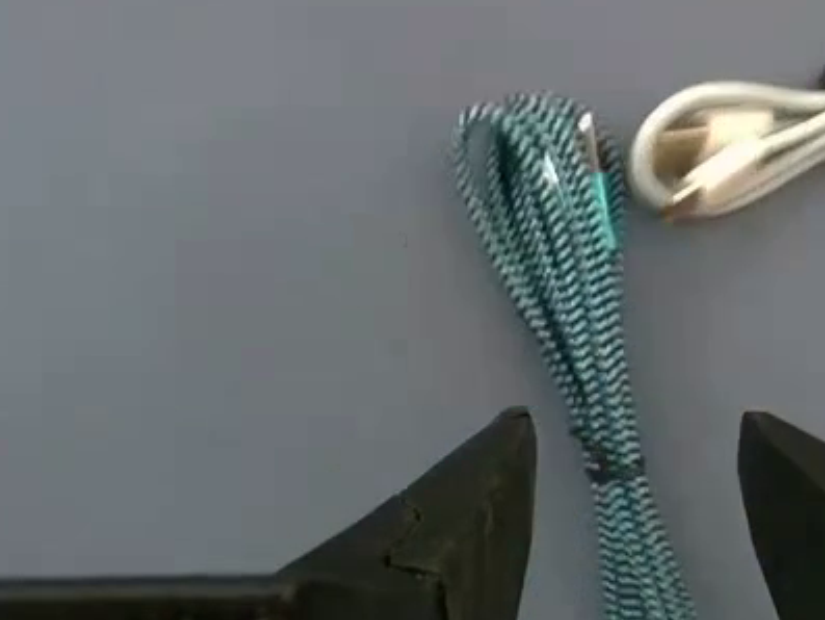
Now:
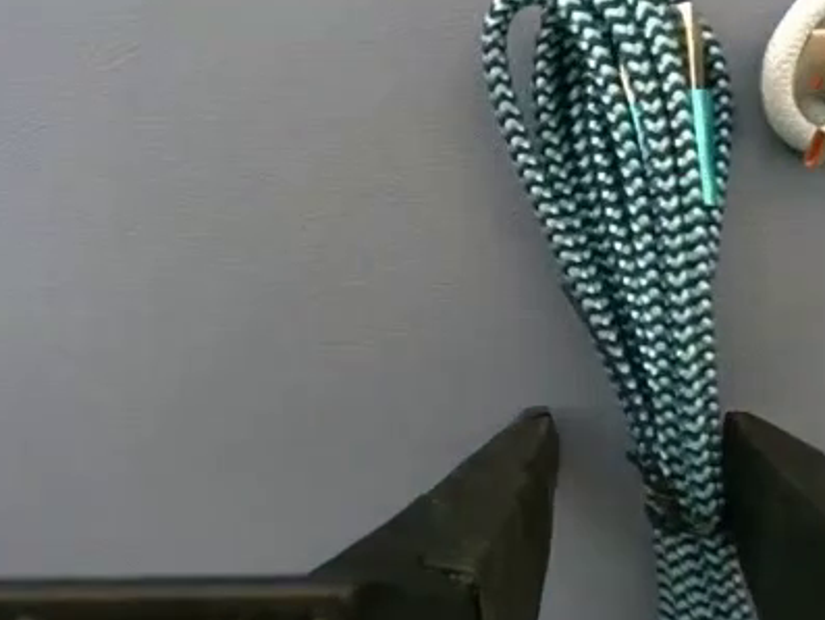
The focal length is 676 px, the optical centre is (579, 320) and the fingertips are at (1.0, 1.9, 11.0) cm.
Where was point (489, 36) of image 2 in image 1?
[457, 142]
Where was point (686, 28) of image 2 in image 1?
[589, 131]
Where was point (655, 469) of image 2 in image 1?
[589, 437]
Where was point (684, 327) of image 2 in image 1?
[602, 335]
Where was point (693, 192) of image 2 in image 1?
[602, 241]
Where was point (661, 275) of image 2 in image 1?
[584, 299]
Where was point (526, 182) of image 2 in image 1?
[486, 241]
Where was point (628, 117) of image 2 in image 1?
[555, 194]
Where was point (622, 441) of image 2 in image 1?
[565, 420]
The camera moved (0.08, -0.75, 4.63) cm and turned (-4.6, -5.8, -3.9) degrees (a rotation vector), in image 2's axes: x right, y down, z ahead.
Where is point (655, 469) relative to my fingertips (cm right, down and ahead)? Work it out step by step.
Same point in image 1: (589, 437)
Lens distortion: small
Corrected for the turn = (589, 437) rotated by (4.6, 5.8, 3.9) degrees = (651, 385)
Disparity in y = 385 - 469 = -84 px
Pixels from centre = 385 - 320 = 65 px
Depth = (focal length * move down - pixels from centre * move ahead) / disparity = (676 * (-0.75) - 65 * 4.63) / (-84) = (-507 - 300.95) / (-84) = -807.95 / (-84) = 9.6 cm
Right of the camera = (x - centre x) * depth / focal length = (655 - 579) * 9.6 / 676 = 1.1 cm
Down from the camera = (y - centre y) * depth / focal length = (469 - 320) * 9.6 / 676 = 2.1 cm
From the fingertips = (right, down, depth) - fingertips = (1.1, 2.1, 9.6) - (1.0, 1.9, 11.0) = (0.1, 0.2, -1.4) cm
If I closed now, would that point be between the fingertips? yes
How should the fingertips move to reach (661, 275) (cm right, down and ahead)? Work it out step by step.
Same point in image 1: (584, 299)
Lens distortion: too large to triangulate
Estimated depth ~ 9.3 cm
Right of the camera = (x - centre x) * depth / focal length = (661 - 579) * 9.3 / 676 = 1.1 cm
Down from the camera = (y - centre y) * depth / focal length = (275 - 320) * 9.3 / 676 = -0.6 cm
From the fingertips = (right, down, depth) - fingertips = (1.1, -0.6, 9.3) - (1.0, 1.9, 11.0) = (0.1, -2.5, -1.7) cm
If I closed now, would that point be between the fingertips? no
